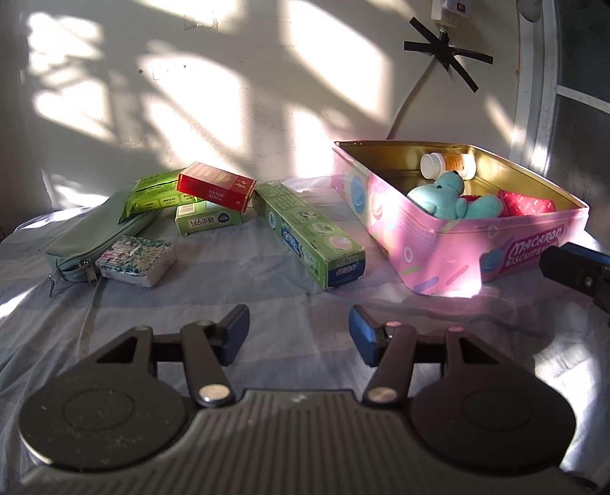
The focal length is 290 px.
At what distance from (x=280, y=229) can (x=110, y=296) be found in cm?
19.3

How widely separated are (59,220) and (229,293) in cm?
44.0

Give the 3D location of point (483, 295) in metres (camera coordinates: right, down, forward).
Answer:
(0.171, 0.047, 0.219)

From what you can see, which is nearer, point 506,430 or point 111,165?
point 506,430

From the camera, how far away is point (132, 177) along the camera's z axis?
1.484 feet

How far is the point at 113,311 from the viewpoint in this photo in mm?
219

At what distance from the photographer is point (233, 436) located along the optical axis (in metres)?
0.046

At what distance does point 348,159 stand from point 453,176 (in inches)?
5.40

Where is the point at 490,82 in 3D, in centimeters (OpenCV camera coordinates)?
(42.3, -35.7, 44.1)

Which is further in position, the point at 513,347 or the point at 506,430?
the point at 513,347

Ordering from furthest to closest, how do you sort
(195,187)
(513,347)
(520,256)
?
1. (195,187)
2. (520,256)
3. (513,347)

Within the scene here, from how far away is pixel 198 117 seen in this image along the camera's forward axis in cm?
42.1

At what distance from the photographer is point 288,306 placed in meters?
0.228

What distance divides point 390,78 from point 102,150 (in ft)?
1.769

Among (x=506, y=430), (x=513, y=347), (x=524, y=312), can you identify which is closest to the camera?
(x=506, y=430)

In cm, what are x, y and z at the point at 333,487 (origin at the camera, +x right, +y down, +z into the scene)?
(0.6, 4.1, 3.4)

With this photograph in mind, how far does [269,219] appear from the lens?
337 millimetres

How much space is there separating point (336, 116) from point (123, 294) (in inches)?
16.69

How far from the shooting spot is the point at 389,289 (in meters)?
0.238

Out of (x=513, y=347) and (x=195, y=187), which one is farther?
(x=195, y=187)

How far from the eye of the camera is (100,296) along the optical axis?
0.235 m

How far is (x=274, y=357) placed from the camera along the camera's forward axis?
186 millimetres

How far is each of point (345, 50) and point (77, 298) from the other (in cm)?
52.1
